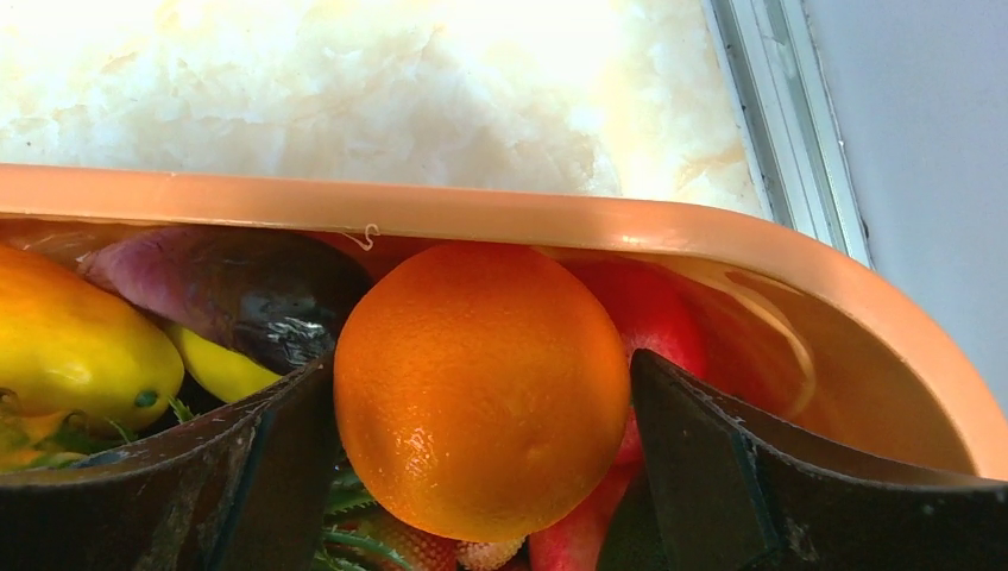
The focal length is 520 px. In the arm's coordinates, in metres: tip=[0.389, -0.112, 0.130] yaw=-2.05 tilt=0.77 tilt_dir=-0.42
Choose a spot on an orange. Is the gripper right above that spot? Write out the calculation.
Orange: pixel (480, 386)
Spot straight below the gripper: (490, 359)
Offset right in the image ≈ 0.002 m
Offset up in the image ≈ 0.005 m, ignoring height (the point only appears below the landing spot because of the viewpoint)
Image right, in the arm's axes = (cos(yaw), sin(yaw)) = (cos(-2.05), sin(-2.05)) = (-0.461, -0.887)
Image up, in the arm's axes = (-sin(yaw), cos(yaw)) = (0.887, -0.461)
Move = offset right * image right + offset up * image up = 0.002 * (-0.461, -0.887) + 0.005 * (0.887, -0.461) = (0.004, -0.004) m
Goal = tip + move = (0.389, -0.112) + (0.004, -0.004) = (0.393, -0.116) m
Distance to move = sqrt(0.004^2 + (-0.004)^2) = 0.006 m
Lined up (within 0.02 m)? 0.006 < 0.02, so yes
